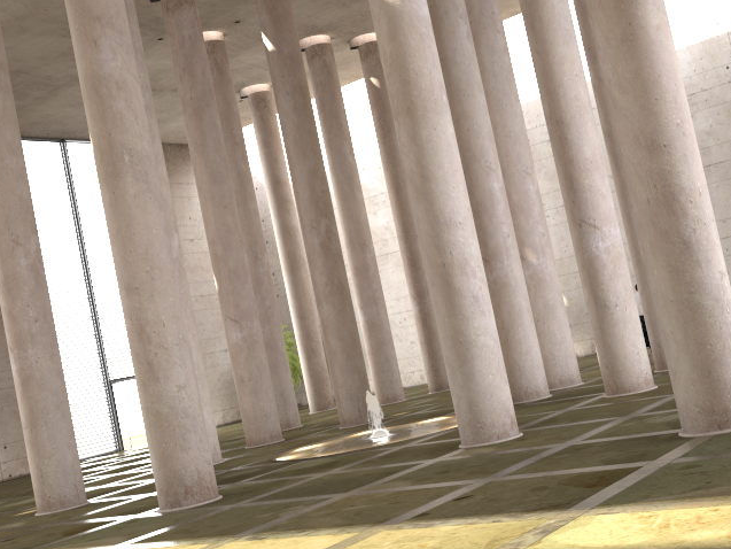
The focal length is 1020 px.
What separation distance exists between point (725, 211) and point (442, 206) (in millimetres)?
17595

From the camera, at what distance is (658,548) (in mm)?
6136

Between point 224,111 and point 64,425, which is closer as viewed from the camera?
point 64,425

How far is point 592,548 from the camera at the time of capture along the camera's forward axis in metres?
6.48

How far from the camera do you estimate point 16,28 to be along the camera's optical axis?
77.9ft

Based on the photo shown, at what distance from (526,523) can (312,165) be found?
1554 cm

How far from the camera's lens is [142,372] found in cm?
1355

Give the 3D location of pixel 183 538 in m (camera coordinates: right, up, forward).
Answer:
(-1.92, -2.77, 10.73)

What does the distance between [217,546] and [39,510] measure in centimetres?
812

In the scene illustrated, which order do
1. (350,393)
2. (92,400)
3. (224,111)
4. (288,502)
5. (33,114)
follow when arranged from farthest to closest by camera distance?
1. (92,400)
2. (33,114)
3. (224,111)
4. (350,393)
5. (288,502)

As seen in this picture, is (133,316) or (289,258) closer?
(133,316)

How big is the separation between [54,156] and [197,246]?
6.37 metres

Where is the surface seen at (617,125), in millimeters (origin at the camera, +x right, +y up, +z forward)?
(2673, 1573, 10733)

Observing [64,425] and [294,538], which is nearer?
[294,538]

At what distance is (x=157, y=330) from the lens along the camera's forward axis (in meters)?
13.5

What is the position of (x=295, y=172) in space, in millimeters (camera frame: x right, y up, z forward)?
(-1548, 2248, 22554)

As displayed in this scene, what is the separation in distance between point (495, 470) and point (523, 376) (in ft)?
27.2

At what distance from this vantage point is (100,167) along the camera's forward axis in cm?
1381

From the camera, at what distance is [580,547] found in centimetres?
659

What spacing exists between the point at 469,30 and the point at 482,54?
1390 millimetres

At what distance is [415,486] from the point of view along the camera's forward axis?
10955 millimetres

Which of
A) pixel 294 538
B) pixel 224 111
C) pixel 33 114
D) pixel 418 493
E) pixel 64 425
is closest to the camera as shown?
pixel 294 538

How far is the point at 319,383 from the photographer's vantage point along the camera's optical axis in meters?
31.7
